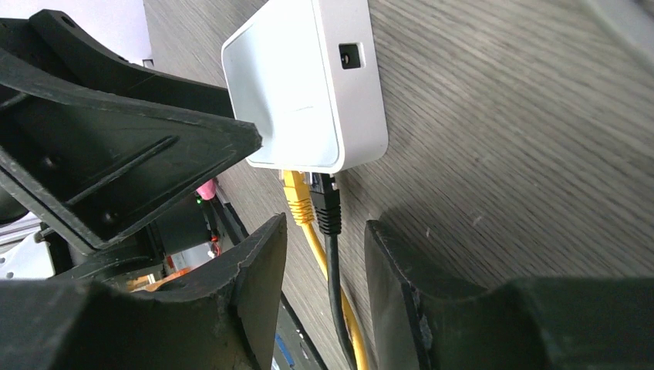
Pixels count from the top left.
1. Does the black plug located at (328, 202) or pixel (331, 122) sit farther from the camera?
The black plug located at (328, 202) is deeper.
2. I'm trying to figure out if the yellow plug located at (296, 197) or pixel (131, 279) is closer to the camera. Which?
The yellow plug located at (296, 197), by the look of it.
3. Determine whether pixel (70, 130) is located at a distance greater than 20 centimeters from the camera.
no
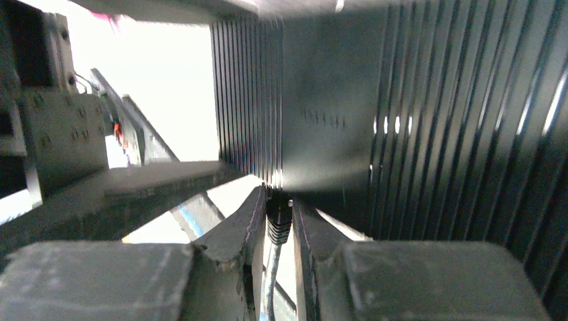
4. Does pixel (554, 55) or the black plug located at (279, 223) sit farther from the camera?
The black plug located at (279, 223) is deeper.
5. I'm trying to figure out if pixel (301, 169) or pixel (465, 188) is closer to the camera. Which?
Pixel (465, 188), by the look of it.
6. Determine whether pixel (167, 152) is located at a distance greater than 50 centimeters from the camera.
no
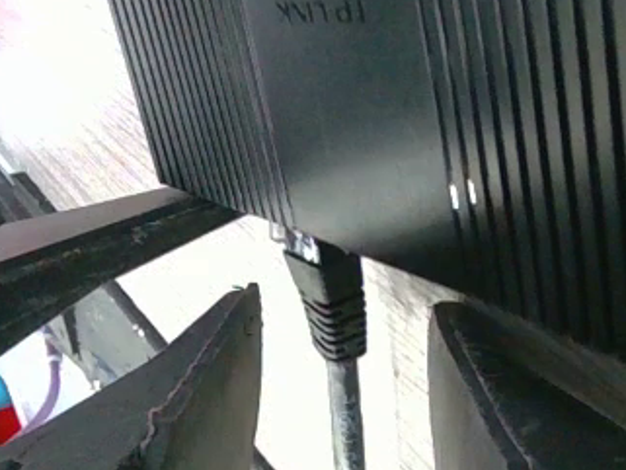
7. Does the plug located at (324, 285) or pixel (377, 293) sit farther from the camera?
Pixel (377, 293) is deeper.
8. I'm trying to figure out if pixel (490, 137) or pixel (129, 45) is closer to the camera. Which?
Pixel (490, 137), by the look of it.
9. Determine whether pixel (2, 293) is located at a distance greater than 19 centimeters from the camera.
no
